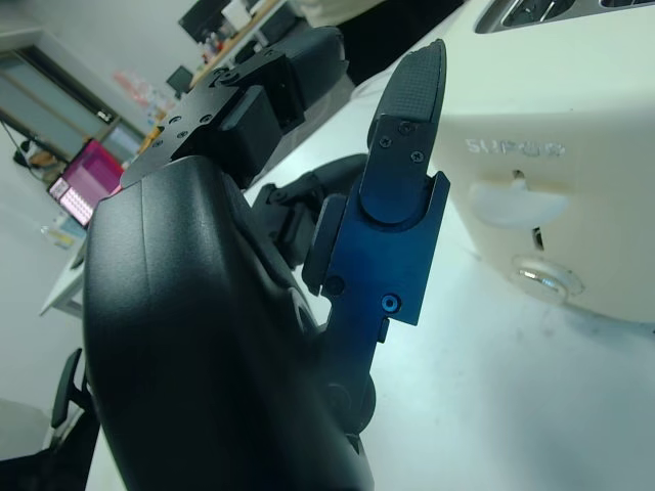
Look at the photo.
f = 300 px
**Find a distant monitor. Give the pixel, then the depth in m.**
<74, 178>, 1.3 metres

